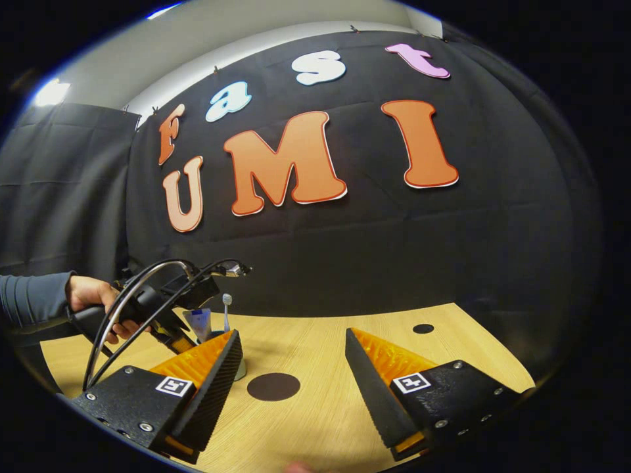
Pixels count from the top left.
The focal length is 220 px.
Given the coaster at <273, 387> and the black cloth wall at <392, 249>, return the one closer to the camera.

The coaster is the nearer one.

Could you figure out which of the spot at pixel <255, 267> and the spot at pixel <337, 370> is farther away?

The spot at pixel <255, 267>, it's more distant.

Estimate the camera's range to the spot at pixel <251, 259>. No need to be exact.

Somewhere near 65 centimetres.

